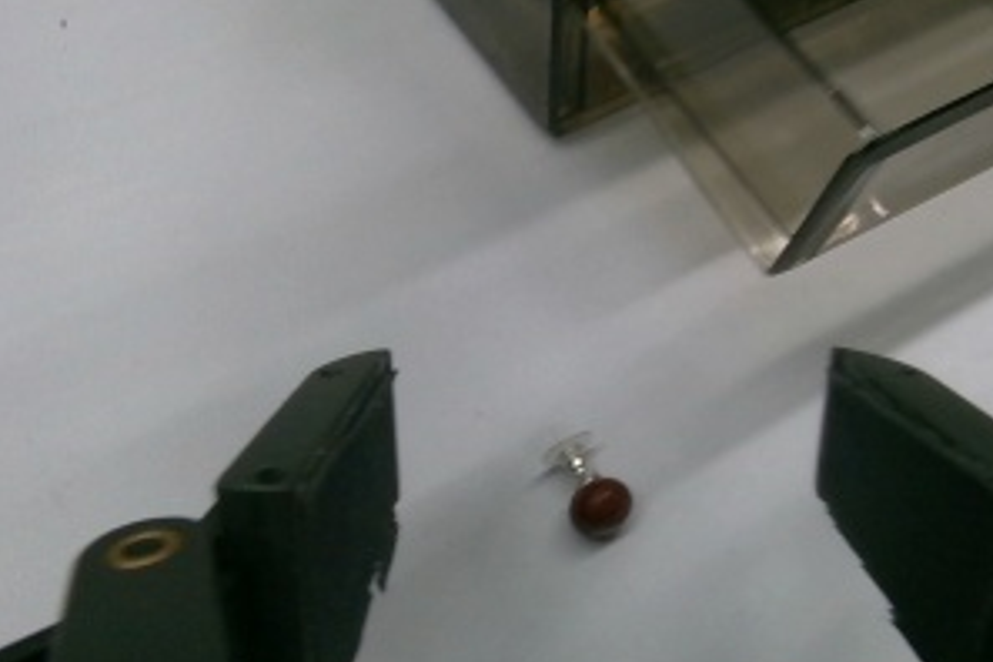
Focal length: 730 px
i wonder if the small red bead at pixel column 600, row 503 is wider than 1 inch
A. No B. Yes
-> A. No
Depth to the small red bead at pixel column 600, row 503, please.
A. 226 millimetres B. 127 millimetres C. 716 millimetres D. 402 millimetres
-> B. 127 millimetres
